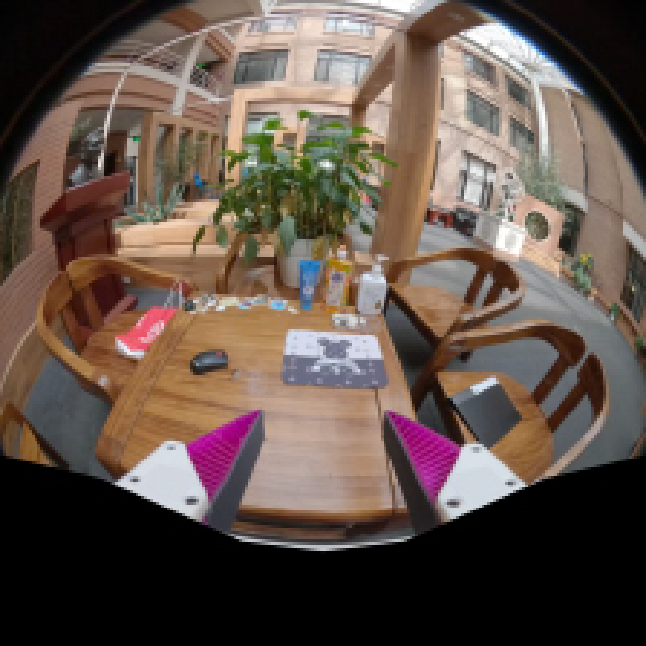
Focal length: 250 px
> Say how far the point at (171, 171) is from the rectangular patterned mousepad located at (335, 359). Give it in centimeters. Format: JSON
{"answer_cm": 643.2}
> If I'm looking through this camera, how far away is the smooth wooden table located at (275, 434) (centimeters)? Format: JSON
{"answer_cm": 43.9}
> Which one is less deep in the scene, the point at (229, 413) or the rectangular patterned mousepad located at (335, 359)? Format: JSON
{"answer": "point at (229, 413)"}
> what is distance of the point at (134, 240) to the camera
Give it in centimeters. Format: JSON
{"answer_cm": 207.2}
> Estimate the true distance between the smooth wooden table located at (275, 434) and the point at (431, 165). Give it in centimeters. Format: JSON
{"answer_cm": 185.6}
